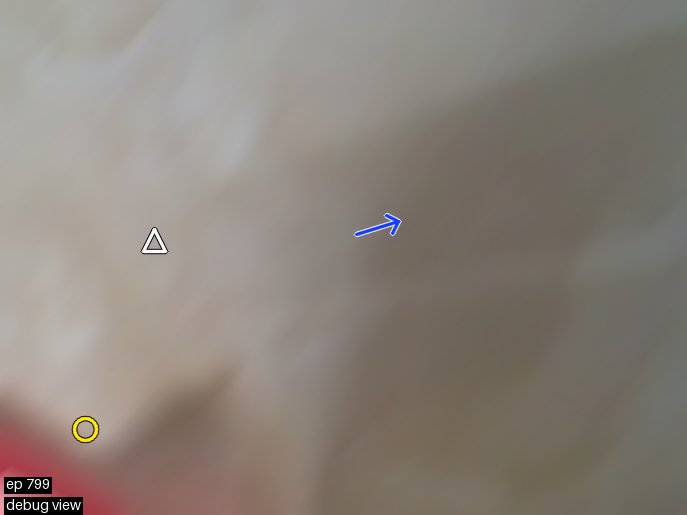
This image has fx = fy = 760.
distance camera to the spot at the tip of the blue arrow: 8.1 cm
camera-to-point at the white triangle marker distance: 10.0 cm
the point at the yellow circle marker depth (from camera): 11.3 cm
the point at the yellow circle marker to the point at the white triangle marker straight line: 3.5 cm
